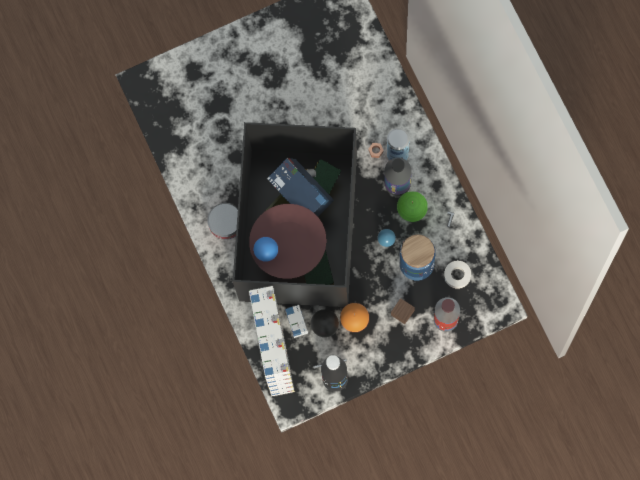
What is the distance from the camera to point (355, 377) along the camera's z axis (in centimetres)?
467.9

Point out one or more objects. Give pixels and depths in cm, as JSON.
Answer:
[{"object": "bottle", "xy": [397, 176], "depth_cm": 465.3}, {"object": "ball", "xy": [324, 323], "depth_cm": 464.5}]

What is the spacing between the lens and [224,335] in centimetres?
564.0

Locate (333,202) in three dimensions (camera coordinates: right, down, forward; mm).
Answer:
(33, -90, 4779)

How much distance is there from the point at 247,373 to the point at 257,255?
110.7cm

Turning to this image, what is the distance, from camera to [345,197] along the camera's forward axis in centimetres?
478.1

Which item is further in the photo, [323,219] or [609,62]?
[609,62]

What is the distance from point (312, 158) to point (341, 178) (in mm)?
87

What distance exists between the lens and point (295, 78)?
485.9 cm

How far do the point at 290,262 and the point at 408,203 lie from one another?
33.0 cm

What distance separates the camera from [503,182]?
17.069 ft

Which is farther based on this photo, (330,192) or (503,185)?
(503,185)

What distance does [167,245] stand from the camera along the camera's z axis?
18.724 feet

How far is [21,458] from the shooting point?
557.4 centimetres

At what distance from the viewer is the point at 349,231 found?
14.885 ft

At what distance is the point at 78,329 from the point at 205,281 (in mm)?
387

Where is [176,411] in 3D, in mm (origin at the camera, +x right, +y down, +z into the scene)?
(-405, 484, 5592)

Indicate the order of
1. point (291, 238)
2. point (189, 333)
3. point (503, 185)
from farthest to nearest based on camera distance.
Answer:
1. point (189, 333)
2. point (503, 185)
3. point (291, 238)
